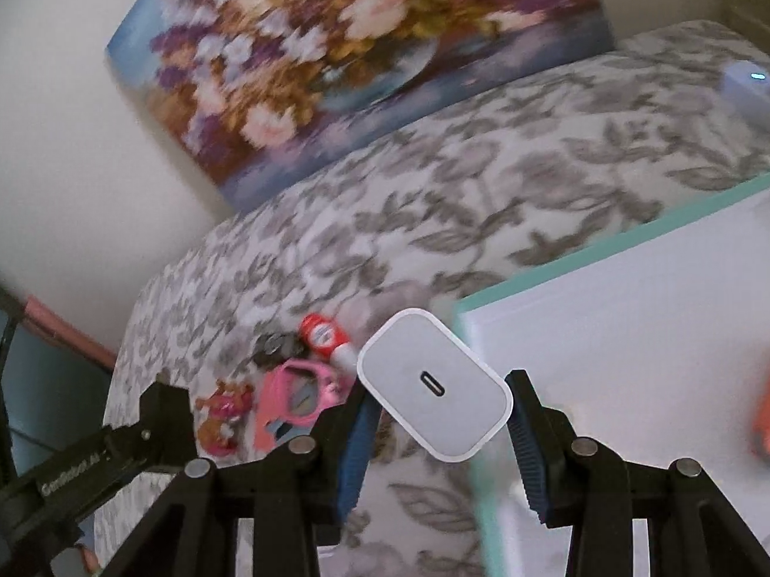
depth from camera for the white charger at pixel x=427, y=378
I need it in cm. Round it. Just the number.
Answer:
9
